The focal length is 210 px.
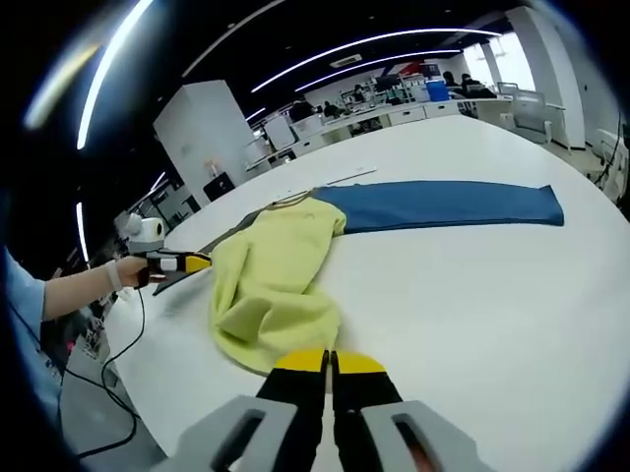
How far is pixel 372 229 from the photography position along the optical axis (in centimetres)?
25.6

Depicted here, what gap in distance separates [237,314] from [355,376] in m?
0.145

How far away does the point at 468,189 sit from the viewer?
0.234m

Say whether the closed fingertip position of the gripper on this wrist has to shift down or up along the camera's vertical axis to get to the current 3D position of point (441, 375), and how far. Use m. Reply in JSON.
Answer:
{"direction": "down", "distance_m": 0.022}

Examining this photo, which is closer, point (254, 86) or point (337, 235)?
point (337, 235)

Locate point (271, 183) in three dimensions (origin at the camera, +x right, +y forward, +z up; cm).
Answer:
(-20.7, 74.5, 25.4)

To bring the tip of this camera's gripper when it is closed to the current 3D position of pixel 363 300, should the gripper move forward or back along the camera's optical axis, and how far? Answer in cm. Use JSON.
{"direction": "forward", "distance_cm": 4.9}

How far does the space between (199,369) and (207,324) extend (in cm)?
6.7

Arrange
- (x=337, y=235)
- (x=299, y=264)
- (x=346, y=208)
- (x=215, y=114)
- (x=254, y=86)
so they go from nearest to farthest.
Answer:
(x=299, y=264) → (x=337, y=235) → (x=346, y=208) → (x=215, y=114) → (x=254, y=86)

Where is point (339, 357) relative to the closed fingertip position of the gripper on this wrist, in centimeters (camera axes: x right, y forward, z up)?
(-0.5, -3.5, 0.2)

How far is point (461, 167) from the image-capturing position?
0.953ft

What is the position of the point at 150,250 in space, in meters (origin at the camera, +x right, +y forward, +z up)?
(-0.327, 0.285, -0.001)

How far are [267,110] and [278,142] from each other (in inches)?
151.52

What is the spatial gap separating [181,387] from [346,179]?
479mm

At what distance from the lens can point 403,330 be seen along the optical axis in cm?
13.5

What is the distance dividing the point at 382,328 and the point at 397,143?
0.568m

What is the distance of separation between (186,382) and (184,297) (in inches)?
8.04

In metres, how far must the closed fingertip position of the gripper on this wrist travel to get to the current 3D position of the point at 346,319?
0.041

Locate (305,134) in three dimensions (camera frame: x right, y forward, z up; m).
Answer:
(-0.232, 2.150, 1.354)

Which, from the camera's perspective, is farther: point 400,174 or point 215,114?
point 215,114

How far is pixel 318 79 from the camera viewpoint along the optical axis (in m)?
4.398

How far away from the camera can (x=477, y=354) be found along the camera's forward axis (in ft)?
0.302

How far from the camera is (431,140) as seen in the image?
458 millimetres

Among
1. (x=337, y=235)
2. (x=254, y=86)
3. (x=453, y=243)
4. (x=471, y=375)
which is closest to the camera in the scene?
(x=471, y=375)

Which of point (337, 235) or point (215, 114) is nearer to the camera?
point (337, 235)

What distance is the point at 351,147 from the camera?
695mm

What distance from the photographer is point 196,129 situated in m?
2.161
